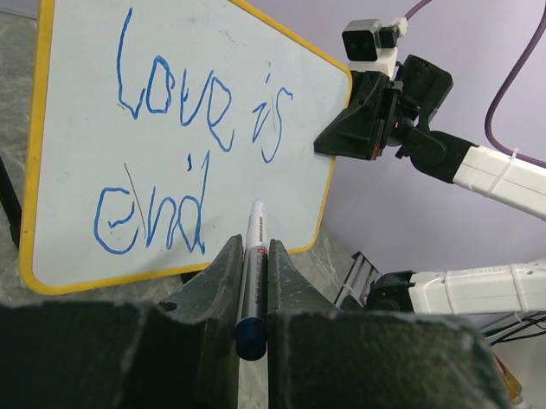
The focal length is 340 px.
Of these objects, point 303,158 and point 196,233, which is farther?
point 303,158

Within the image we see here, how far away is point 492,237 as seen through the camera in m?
0.705

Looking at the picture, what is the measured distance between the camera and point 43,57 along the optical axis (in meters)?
0.171

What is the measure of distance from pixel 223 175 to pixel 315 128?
0.419 feet

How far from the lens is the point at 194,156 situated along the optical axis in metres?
0.254

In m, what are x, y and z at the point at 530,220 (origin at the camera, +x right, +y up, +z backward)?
(0.515, -0.033, -0.669)

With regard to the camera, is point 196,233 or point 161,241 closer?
point 161,241

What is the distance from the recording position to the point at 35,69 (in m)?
0.171

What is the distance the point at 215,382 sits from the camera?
0.074 meters

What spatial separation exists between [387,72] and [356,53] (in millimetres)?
46

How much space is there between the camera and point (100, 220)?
0.703 ft

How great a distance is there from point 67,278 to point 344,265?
2.040 ft

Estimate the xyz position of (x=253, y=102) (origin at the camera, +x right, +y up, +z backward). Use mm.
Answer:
(-17, 85, -283)

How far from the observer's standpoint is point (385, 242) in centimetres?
80.6

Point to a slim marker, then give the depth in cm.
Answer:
[252, 286], 10.9 cm

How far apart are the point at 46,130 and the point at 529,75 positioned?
742 millimetres

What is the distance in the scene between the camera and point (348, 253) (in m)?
0.799

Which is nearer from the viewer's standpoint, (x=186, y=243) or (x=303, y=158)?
(x=186, y=243)
